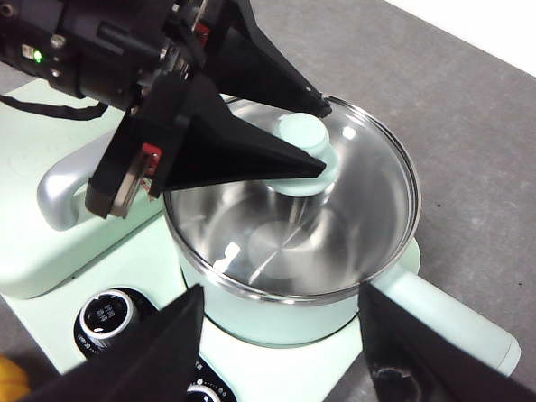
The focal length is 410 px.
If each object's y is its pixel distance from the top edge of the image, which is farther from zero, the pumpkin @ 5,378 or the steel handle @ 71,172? the pumpkin
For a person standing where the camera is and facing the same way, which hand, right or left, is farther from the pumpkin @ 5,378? right
